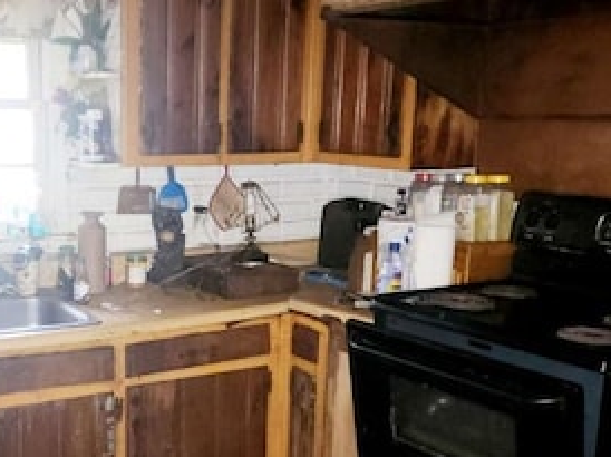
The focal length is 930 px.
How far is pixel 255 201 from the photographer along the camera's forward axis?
3693mm

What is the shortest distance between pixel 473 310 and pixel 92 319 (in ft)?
3.76

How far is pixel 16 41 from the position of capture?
3.15 metres

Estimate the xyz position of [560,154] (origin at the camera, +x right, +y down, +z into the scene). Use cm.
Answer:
(74, -21, 295)

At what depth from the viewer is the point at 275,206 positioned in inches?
149

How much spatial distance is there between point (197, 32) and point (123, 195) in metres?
0.63

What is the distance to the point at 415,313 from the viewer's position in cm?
246

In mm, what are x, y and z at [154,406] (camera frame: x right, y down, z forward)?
(-474, 566, 2889)

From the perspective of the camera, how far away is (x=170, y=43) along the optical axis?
3.19 m

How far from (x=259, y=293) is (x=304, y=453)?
567mm

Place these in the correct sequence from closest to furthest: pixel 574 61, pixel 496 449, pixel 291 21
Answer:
1. pixel 496 449
2. pixel 574 61
3. pixel 291 21

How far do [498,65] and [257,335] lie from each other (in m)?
1.13

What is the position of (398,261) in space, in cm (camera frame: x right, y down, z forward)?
(27, 11, 292)

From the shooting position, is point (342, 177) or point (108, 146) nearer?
point (108, 146)

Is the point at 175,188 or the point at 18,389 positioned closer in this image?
the point at 18,389

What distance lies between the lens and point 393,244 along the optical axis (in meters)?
2.94

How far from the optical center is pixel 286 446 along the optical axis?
3196 mm

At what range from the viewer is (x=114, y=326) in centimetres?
277

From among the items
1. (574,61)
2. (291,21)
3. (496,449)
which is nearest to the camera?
(496,449)

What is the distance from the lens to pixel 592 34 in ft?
9.32

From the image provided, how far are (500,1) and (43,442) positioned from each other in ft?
6.10

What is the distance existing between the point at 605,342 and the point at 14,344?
1.53 m

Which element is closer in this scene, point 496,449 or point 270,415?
point 496,449
